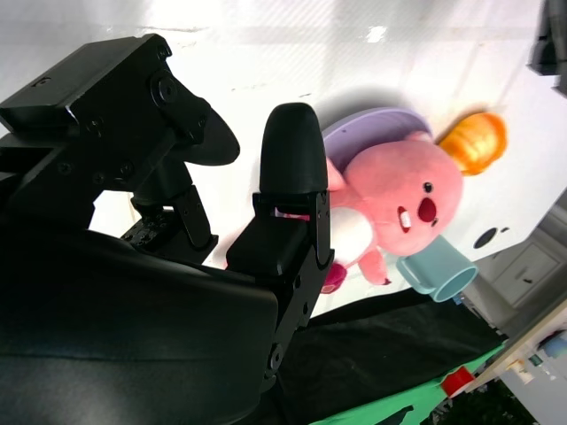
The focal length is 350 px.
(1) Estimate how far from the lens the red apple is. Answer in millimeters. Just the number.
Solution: No red apple visible
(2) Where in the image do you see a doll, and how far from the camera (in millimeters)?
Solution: <402, 199>, 311 millimetres
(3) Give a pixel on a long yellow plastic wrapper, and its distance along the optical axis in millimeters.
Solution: Not in view
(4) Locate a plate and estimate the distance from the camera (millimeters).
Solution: <368, 124>, 343 millimetres
